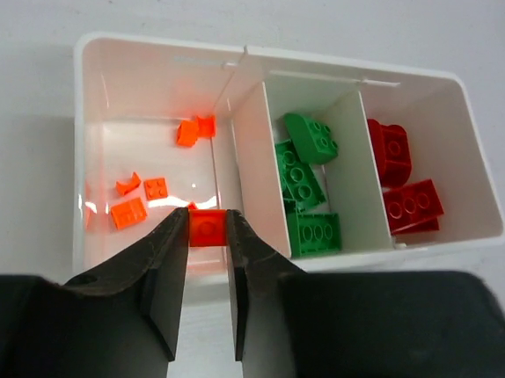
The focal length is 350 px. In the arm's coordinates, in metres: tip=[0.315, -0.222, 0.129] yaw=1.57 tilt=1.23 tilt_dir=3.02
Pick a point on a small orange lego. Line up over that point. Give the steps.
Small orange lego: pixel (208, 228)
Where the gripper would land: (212, 216)
Gap right in the picture ≈ -0.003 m
Gap up in the picture ≈ -0.006 m
Picture right, in the arm's axes = (cos(yaw), sin(yaw)) = (cos(1.57), sin(1.57)) = (0.001, 1.000)
Picture up, in the arm's axes = (-sin(yaw), cos(yaw)) = (-1.000, 0.001)
Move = gap right × picture right + gap up × picture up = -0.003 × (0.001, 1.000) + (-0.006) × (-1.000, 0.001) = (0.006, -0.003) m
Goal = tip + move = (0.315, -0.222) + (0.006, -0.003) = (0.321, -0.225) m
Distance to move = √(0.006² + (-0.003)²) = 0.007 m
Lined up already (within 0.02 m)? 0.007 < 0.02, so yes
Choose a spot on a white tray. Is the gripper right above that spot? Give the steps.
White tray: pixel (163, 51)
Where the gripper would land: (212, 216)
Gap right in the picture ≈ -0.021 m
Gap up in the picture ≈ 0.108 m
Picture right, in the arm's axes = (cos(yaw), sin(yaw)) = (cos(1.57), sin(1.57)) = (0.001, 1.000)
Picture up, in the arm's axes = (-sin(yaw), cos(yaw)) = (-1.000, 0.001)
Move = gap right × picture right + gap up × picture up = -0.021 × (0.001, 1.000) + 0.108 × (-1.000, 0.001) = (-0.108, -0.021) m
Goal = tip + move = (0.315, -0.222) + (-0.108, -0.021) = (0.207, -0.243) m
Distance to move = √((-0.108)² + (-0.021)²) = 0.110 m
Lined up (within 0.02 m)? 0.110 ≥ 0.02, so no
